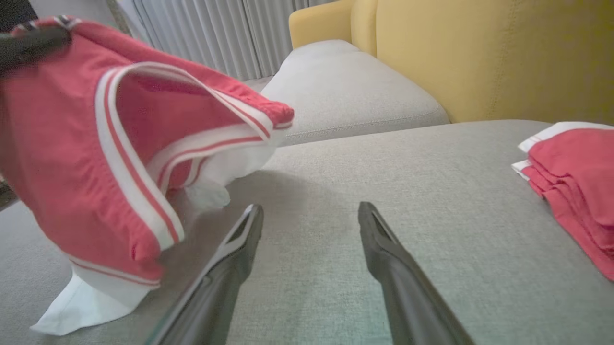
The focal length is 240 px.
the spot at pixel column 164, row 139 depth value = 18 cm.
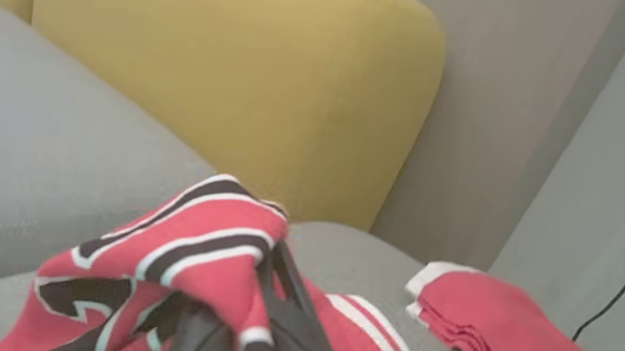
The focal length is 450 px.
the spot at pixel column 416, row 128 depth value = 84 cm.
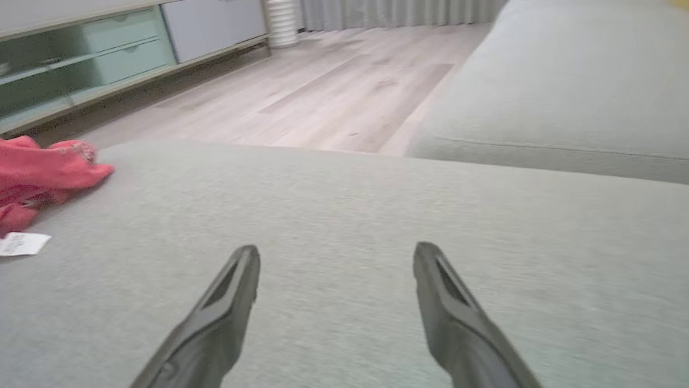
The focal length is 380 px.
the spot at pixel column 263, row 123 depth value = 169 cm.
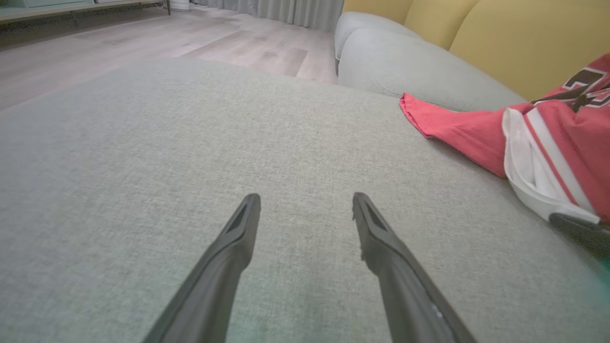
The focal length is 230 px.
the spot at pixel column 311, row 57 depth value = 195 cm.
